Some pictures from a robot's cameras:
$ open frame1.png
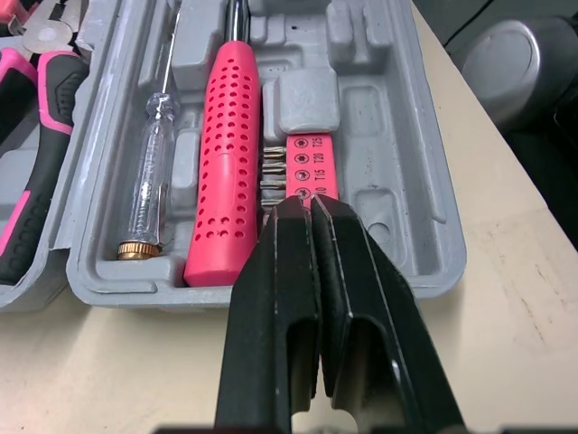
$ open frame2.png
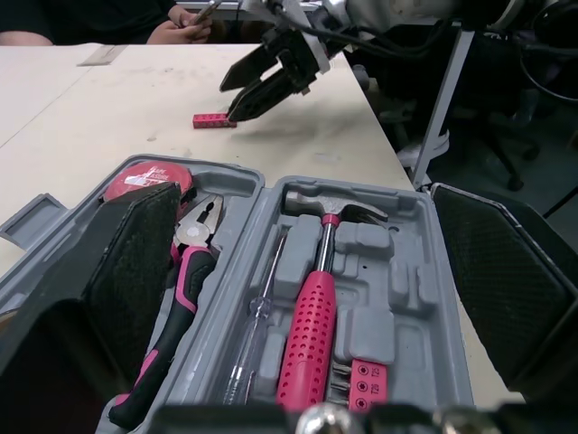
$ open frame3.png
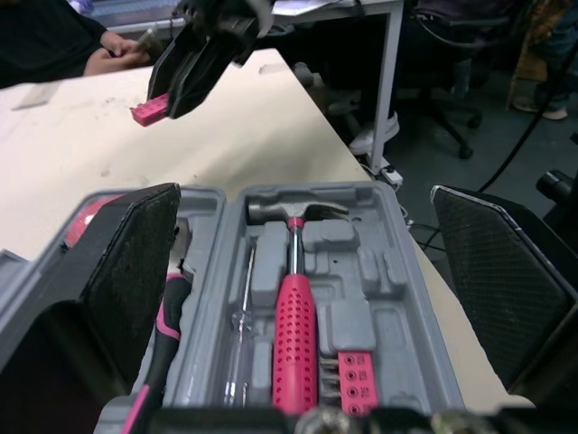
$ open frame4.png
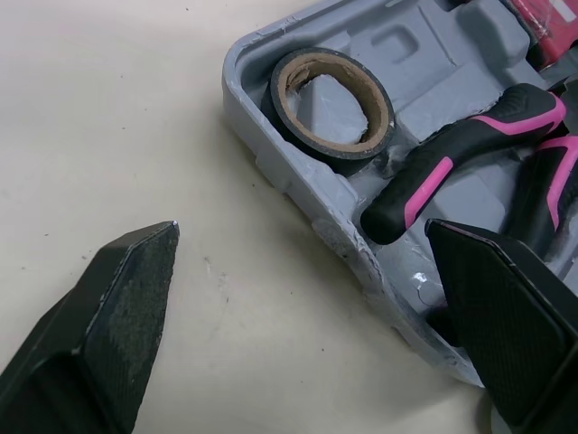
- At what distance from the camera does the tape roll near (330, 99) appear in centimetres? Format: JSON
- {"estimate_cm": 11.1}
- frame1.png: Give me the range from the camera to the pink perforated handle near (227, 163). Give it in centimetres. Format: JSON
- {"estimate_cm": 12.1}
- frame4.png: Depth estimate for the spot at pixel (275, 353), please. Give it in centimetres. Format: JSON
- {"estimate_cm": 10.3}
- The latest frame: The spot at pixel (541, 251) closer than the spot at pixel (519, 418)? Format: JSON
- {"estimate": false}
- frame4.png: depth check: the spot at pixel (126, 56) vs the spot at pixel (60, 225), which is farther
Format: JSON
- {"estimate": "spot at pixel (126, 56)"}
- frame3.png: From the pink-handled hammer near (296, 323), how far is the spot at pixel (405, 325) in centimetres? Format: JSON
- {"estimate_cm": 6.2}
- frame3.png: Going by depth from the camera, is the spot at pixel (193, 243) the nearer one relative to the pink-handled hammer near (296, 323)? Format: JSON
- {"estimate": false}
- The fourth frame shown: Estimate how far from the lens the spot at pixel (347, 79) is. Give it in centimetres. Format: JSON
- {"estimate_cm": 11.5}
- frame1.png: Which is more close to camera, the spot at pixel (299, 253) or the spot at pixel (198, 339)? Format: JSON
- {"estimate": "spot at pixel (299, 253)"}
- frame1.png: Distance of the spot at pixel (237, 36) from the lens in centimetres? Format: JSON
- {"estimate_cm": 15.1}
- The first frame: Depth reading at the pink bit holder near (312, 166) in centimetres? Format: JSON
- {"estimate_cm": 12.2}
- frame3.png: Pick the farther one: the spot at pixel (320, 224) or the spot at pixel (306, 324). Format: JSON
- {"estimate": "spot at pixel (320, 224)"}
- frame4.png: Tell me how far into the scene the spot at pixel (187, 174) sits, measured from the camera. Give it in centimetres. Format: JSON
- {"estimate_cm": 11.3}
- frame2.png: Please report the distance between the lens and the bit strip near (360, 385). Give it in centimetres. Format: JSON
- {"estimate_cm": 15.5}
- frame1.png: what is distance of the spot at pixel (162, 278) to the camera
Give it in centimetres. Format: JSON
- {"estimate_cm": 10.6}
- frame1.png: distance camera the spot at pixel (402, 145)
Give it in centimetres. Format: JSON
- {"estimate_cm": 13.0}
